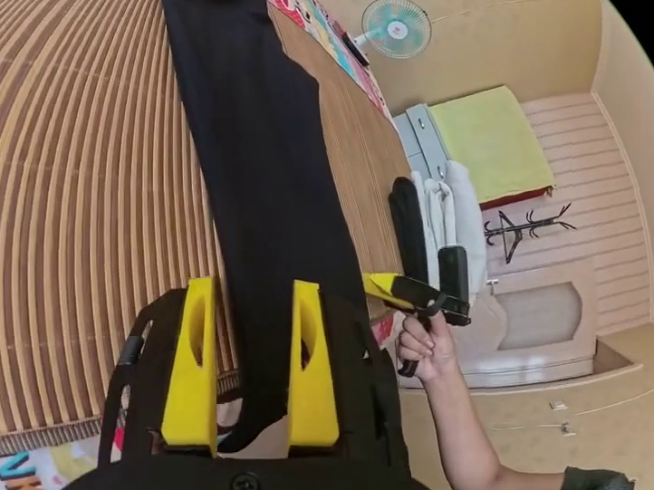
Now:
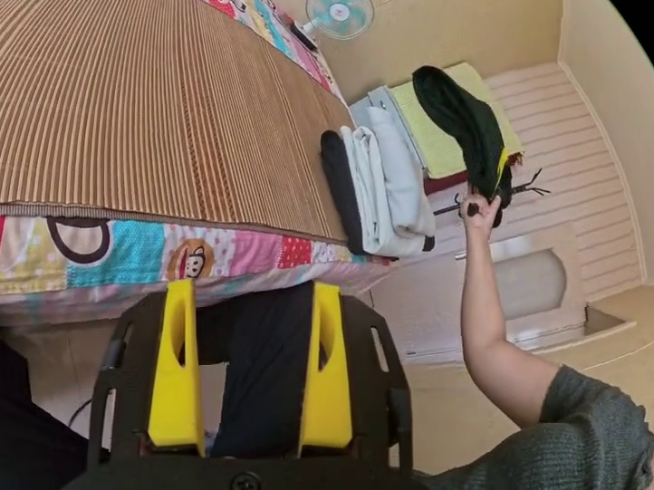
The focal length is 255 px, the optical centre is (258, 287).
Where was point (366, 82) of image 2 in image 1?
[405, 99]
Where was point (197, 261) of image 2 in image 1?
hidden
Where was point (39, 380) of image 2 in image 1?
hidden
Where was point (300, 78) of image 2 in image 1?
[363, 102]
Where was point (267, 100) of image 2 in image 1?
[352, 143]
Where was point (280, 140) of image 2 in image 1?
[368, 196]
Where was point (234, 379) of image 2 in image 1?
hidden
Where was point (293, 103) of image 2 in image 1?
[367, 140]
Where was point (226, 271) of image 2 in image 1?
hidden
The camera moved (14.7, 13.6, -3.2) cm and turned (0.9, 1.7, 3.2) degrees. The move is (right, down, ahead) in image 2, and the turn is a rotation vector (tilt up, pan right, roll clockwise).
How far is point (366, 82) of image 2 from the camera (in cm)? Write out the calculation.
In image 1: (405, 99)
Lens distortion: too large to triangulate
Depth ~ 155.5 cm
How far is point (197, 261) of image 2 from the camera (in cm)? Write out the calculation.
In image 1: hidden, so can't triangulate
Depth ~ 30.4 cm
